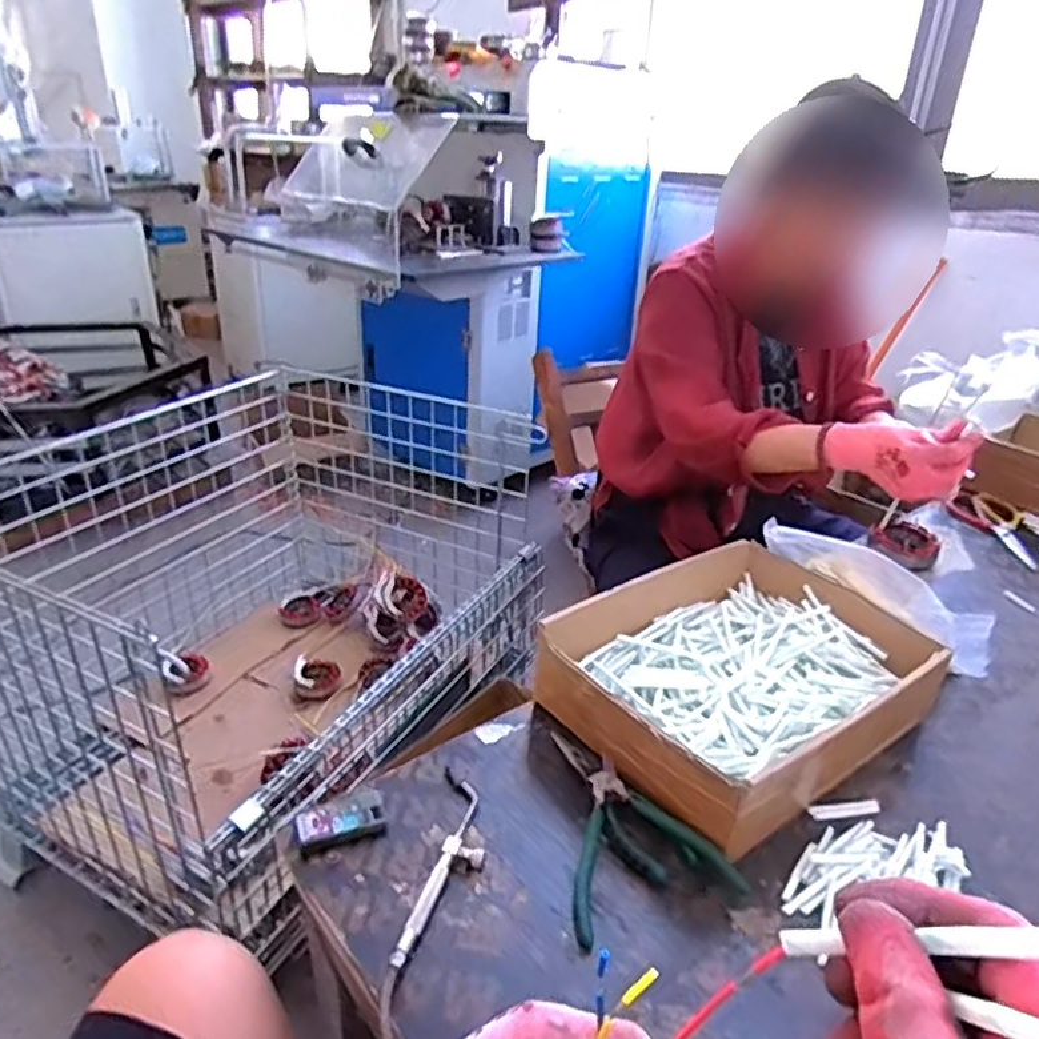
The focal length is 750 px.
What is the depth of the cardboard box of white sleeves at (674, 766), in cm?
70.6
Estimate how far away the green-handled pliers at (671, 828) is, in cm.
60.1
